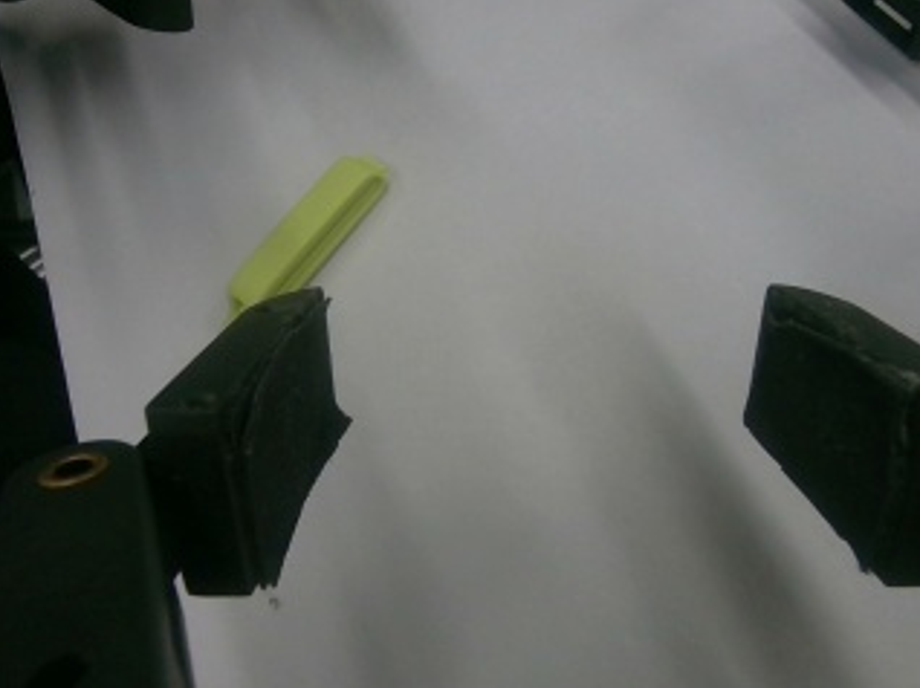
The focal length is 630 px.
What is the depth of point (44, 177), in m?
0.226
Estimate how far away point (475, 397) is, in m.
0.155
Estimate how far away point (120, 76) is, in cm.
23.5
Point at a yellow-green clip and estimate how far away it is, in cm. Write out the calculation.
Position in the image: (299, 247)
Edge pixels: (284, 217), (328, 256)
Size in the image = sqrt((328 - 284)^2 + (256 - 217)^2) = 59 px
True size: about 1.6 cm
Distance from the camera = focal length * true size / size in the image = 630 * 1.6 / 59 = 17.1 cm
